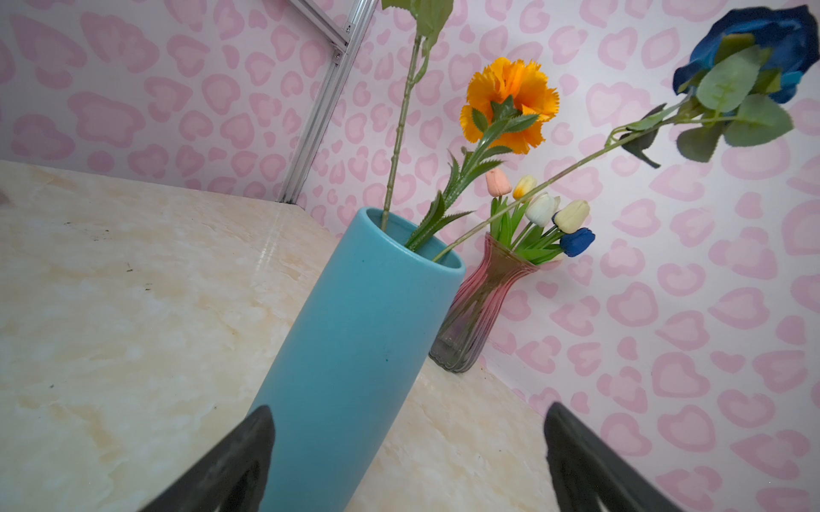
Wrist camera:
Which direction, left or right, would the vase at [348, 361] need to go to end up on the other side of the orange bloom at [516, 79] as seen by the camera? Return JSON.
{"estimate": "right"}
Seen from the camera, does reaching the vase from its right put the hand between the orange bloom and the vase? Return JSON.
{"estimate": "yes"}
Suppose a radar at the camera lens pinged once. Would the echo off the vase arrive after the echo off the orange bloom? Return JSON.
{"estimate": "no"}
